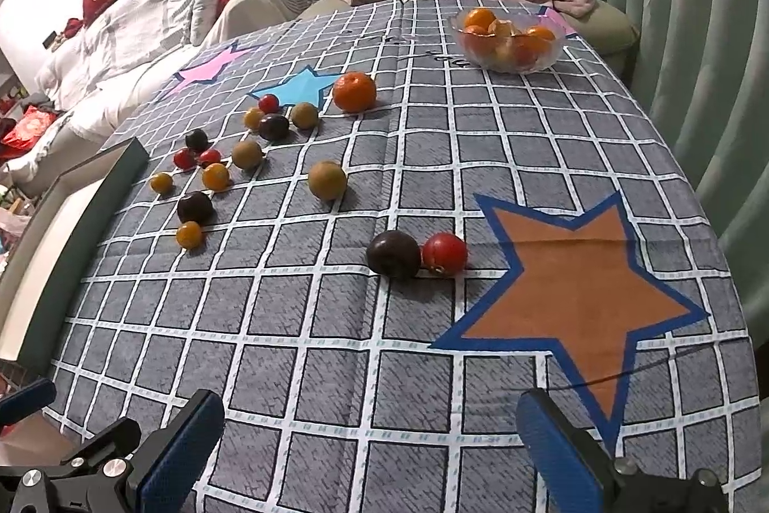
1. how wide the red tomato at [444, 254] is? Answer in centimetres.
2.4 cm
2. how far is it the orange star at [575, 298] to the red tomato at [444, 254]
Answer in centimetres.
7.4 cm
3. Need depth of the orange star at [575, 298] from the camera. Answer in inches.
6.2 in
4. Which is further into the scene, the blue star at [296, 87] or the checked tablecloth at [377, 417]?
the blue star
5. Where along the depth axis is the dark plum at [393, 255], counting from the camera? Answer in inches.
6.8 in
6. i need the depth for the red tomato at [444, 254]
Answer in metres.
0.167 m
